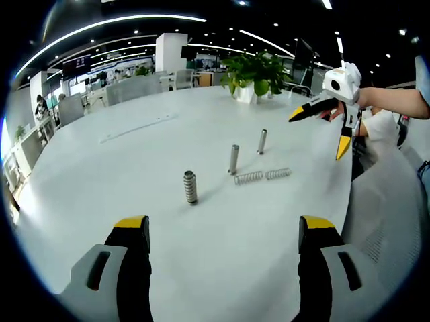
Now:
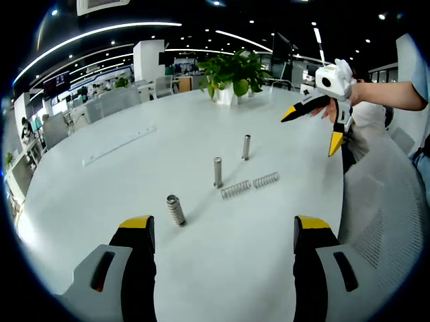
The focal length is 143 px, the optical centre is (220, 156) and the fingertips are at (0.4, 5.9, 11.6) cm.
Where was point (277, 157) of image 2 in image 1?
[290, 155]
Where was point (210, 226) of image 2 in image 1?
[220, 208]
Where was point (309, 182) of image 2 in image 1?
[317, 182]
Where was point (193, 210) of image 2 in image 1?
[205, 192]
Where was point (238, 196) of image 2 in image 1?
[250, 185]
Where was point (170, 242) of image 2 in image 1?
[179, 219]
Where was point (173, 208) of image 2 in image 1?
[189, 183]
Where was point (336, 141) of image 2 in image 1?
[344, 145]
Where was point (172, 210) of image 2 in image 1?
[187, 186]
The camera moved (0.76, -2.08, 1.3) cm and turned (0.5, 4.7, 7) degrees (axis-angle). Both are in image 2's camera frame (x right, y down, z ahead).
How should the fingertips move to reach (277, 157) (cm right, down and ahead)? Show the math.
Same point in image 1: (290, 155)
Lens distortion: small
With the camera's turn undone = (290, 155) rotated by (-0.5, -4.7, -7) degrees = (275, 149)
Disparity in y = 149 - 157 = -8 px, too small to triangulate
Depth ≈ 32.5 cm
Right of the camera ≈ 13.7 cm
Down from the camera ≈ 0.1 cm
From the fingertips = (right, down, depth) - fingertips = (13.7, 0.1, 32.5) - (0.4, 5.9, 11.6) = (13.3, -5.8, 20.9) cm
Between the fingers? no
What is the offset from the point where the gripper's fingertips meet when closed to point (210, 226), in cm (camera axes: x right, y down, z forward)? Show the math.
Same point in image 1: (220, 208)
Lens distortion: too large to triangulate
Depth ≈ 18.6 cm
Right of the camera ≈ -1.5 cm
Down from the camera ≈ 10.0 cm
From the fingertips = (right, down, depth) - fingertips = (-1.5, 10.0, 18.6) - (0.4, 5.9, 11.6) = (-1.9, 4.1, 7.0) cm
Between the fingers? no
